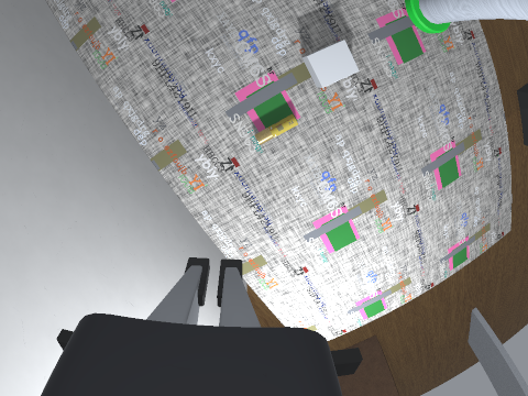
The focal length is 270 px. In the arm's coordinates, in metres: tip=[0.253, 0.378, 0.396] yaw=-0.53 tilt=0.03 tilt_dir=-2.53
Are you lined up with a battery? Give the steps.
Battery: at (276, 129)
Where the gripper would land: (236, 134)
Error right in the image ≈ 0.058 m
Error up in the image ≈ 0.014 m
Image right, in the arm's axes = (cos(yaw), sin(yaw)) = (cos(-0.53), sin(-0.53)) = (0.863, -0.506)
Image up, in the arm's axes = (-sin(yaw), cos(yaw)) = (0.506, 0.863)
Move = error right * image right + error up * image up = 0.058 * (0.863, -0.506) + 0.014 * (0.506, 0.863) = (0.057, -0.017) m
Target = tip + move = (0.253, 0.378) + (0.057, -0.017) = (0.310, 0.361) m
Distance to move = sqrt(0.057^2 + (-0.017)^2) = 0.059 m
Lined up (within 0.02 m)? 0.059 >= 0.02, so no
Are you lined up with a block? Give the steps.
Block: at (330, 64)
Where the gripper would land: (236, 134)
Error right in the image ≈ 0.125 m
Error up in the image ≈ 0.115 m
Image right, in the arm's axes = (cos(yaw), sin(yaw)) = (cos(-0.53), sin(-0.53)) = (0.863, -0.506)
Image up, in the arm's axes = (-sin(yaw), cos(yaw)) = (0.506, 0.863)
Move = error right * image right + error up * image up = 0.125 * (0.863, -0.506) + 0.115 * (0.506, 0.863) = (0.166, 0.036) m
Target = tip + move = (0.253, 0.378) + (0.166, 0.036) = (0.419, 0.414) m
Distance to move = sqrt(0.166^2 + 0.036^2) = 0.170 m
Lined up (within 0.02 m)? 0.170 >= 0.02, so no
